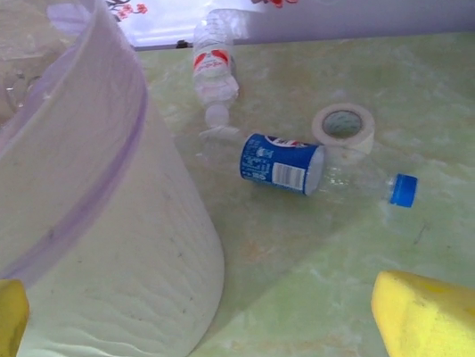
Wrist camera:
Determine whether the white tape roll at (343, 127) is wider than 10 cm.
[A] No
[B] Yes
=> A
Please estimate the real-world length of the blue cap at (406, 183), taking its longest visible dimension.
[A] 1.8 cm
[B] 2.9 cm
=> B
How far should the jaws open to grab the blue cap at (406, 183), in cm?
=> 1.9 cm
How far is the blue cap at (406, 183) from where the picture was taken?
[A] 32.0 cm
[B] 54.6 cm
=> A
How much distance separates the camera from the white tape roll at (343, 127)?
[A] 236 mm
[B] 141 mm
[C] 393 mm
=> C
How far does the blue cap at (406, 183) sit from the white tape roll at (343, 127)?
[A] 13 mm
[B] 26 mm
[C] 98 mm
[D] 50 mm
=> C
